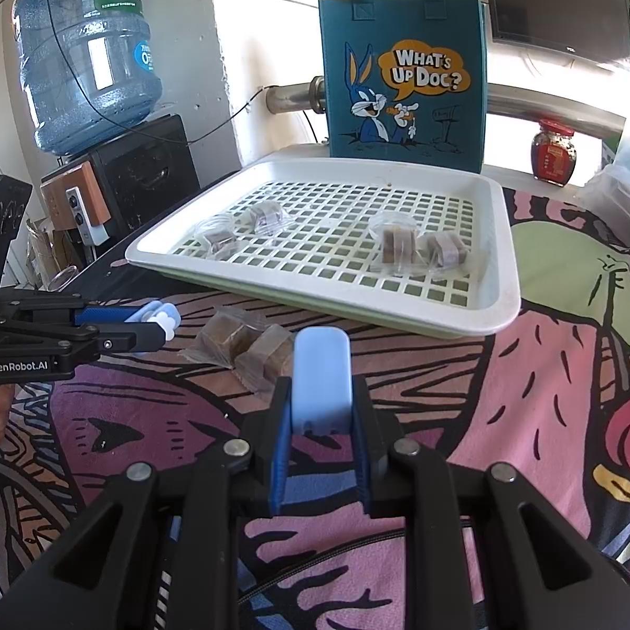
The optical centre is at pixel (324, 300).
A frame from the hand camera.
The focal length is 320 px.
Write the position of the light blue clip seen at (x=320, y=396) relative to the camera as x, y, z, in mm, using the axes x right, y up, z backward. Answer: (0, -32, -105)
The camera defines the axes x right, y up, z backward. What's the position of the red jar relative to it in mm? Answer: (365, 234, -366)
